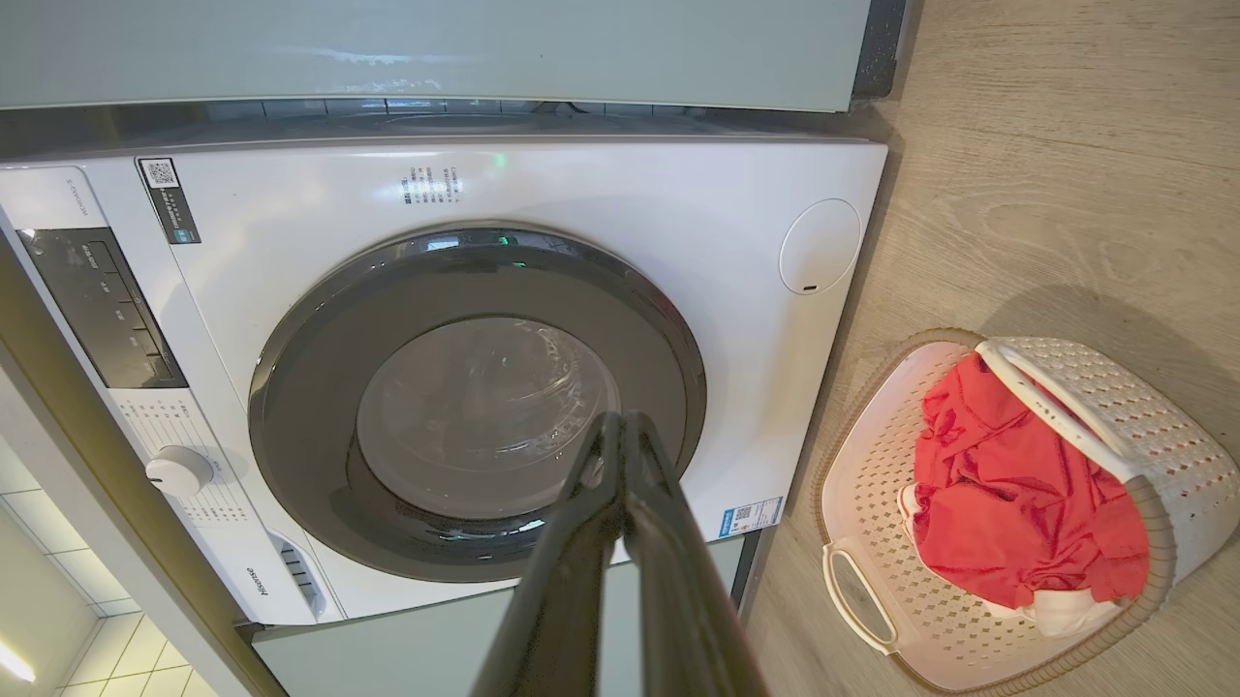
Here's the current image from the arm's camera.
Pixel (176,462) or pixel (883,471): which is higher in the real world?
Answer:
Pixel (176,462)
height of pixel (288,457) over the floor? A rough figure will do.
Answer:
679 millimeters
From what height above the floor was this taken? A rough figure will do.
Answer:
477 millimeters
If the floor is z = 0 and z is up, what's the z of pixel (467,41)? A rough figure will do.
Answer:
469 millimeters
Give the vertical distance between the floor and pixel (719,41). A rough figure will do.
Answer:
245 millimeters
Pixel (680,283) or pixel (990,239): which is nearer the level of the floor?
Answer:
Pixel (990,239)
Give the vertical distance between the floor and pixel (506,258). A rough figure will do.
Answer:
454 millimeters
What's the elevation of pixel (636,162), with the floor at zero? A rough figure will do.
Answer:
324 millimeters
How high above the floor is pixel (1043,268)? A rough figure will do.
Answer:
0 millimeters
